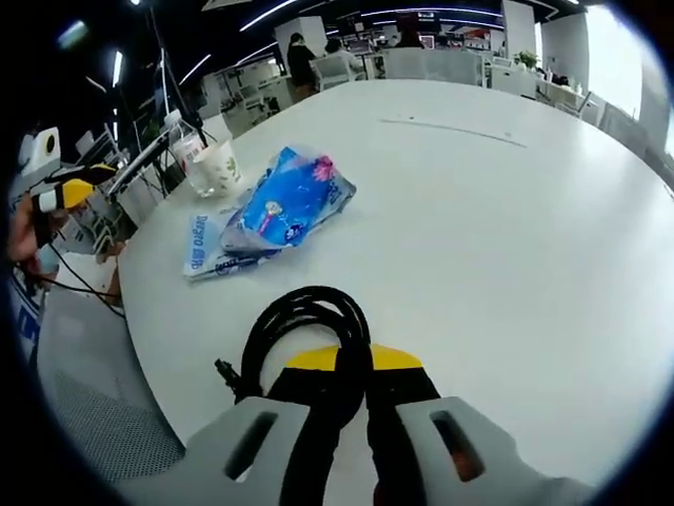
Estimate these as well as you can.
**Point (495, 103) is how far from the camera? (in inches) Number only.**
17.9

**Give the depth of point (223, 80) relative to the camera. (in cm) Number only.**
337.1

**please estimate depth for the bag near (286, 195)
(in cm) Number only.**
23.2

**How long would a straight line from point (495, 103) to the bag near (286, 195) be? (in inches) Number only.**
26.5

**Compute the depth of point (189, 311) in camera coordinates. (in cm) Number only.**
19.1

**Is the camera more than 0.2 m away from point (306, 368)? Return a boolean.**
False

